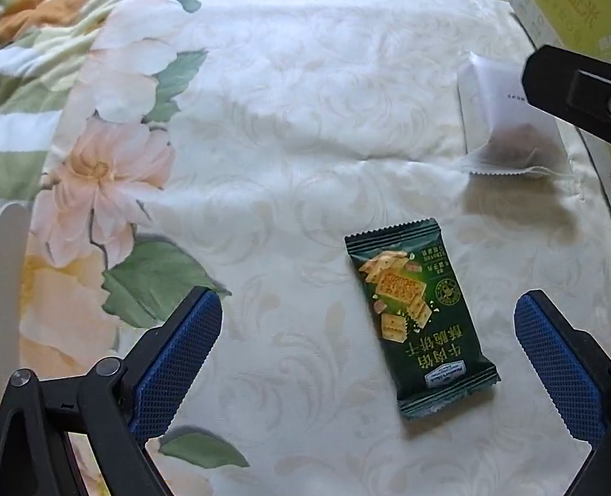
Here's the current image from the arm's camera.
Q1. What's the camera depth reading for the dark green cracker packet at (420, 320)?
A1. About 0.19 m

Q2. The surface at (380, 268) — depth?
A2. About 0.20 m

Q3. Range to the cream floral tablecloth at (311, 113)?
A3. About 0.24 m

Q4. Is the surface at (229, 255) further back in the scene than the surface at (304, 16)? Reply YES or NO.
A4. NO

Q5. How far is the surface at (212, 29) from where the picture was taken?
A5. About 0.26 m

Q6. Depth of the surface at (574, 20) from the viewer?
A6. About 0.21 m

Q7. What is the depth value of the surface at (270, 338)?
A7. About 0.19 m

